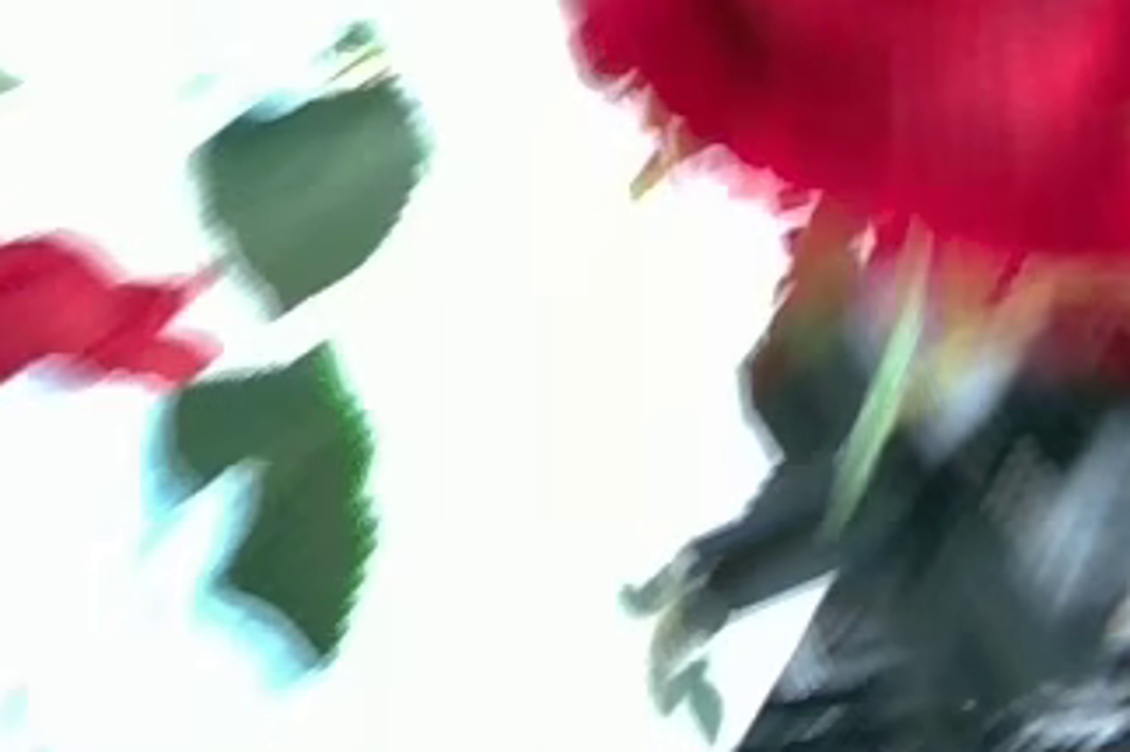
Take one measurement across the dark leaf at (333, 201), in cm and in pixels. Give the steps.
Actual span ≈ 7.1 cm
Edge pixels: (284, 113), (366, 260)
Apparent span = √((366 − 284)² + (260 − 113)²) = 168 px
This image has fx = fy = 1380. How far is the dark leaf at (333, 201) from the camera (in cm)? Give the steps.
Distance = focal length × actual span ÷ apparent span = 1380 × 7.1 ÷ 168 = 58.3 cm
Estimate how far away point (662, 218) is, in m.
0.926
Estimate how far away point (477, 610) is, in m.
0.603
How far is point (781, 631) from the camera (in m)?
0.946
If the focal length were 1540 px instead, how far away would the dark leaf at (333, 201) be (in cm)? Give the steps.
Distance = focal length × actual span ÷ apparent span = 1540 × 7.1 ÷ 168 = 65.1 cm
